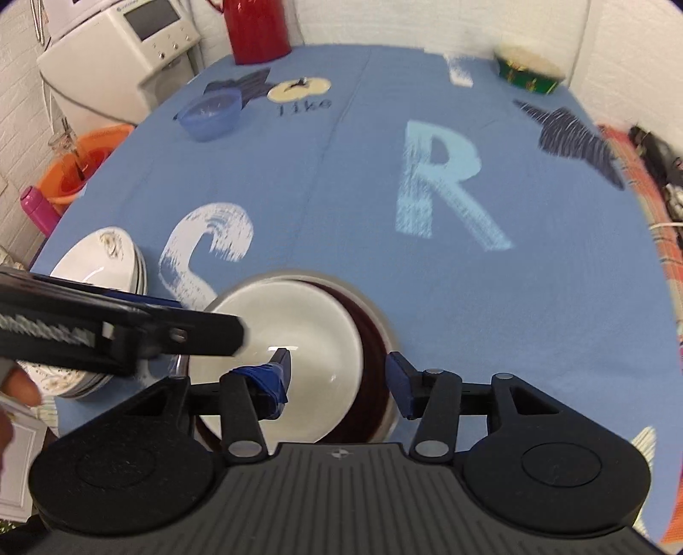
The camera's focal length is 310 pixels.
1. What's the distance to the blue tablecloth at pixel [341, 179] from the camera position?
32.9 centimeters
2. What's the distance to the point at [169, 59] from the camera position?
53.4 centimeters
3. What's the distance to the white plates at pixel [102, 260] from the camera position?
27.0 centimeters
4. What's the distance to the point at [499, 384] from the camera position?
8.1 centimeters
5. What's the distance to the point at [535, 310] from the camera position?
23.6 centimeters
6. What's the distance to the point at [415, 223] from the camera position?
29.1 centimeters
